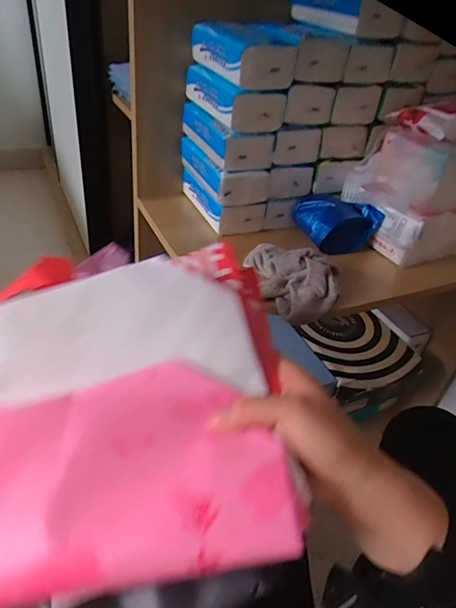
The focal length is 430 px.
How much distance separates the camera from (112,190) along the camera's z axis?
1.127 meters

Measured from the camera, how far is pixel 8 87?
1.876 m

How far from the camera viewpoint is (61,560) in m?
0.262

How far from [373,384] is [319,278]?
12.16 inches

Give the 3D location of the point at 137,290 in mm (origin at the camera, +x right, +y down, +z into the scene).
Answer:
(-70, -11, 333)

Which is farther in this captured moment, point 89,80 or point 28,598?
point 89,80

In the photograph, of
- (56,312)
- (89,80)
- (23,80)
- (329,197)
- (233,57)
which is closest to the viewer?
(56,312)

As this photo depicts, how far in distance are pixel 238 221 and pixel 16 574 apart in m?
0.551

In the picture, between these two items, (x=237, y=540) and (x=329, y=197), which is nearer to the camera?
(x=237, y=540)

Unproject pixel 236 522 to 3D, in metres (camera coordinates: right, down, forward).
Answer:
(0.005, 0.130, 0.258)

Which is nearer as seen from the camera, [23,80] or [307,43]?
[307,43]

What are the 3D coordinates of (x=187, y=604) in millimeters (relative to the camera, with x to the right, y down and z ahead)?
(-25, 187, 268)

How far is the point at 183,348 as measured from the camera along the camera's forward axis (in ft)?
1.087

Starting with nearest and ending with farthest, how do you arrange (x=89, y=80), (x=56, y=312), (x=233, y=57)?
(x=56, y=312) → (x=233, y=57) → (x=89, y=80)

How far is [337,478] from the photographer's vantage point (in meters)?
0.282

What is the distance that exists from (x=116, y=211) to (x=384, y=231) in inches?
28.37

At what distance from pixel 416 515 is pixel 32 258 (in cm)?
157.7

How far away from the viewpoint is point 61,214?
1652mm

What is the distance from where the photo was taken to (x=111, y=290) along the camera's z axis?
33.7 centimetres

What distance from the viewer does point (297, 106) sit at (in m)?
0.644

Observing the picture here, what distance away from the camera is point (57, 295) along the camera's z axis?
0.341m

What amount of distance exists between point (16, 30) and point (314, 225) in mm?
1760

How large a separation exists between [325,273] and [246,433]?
1.127 feet
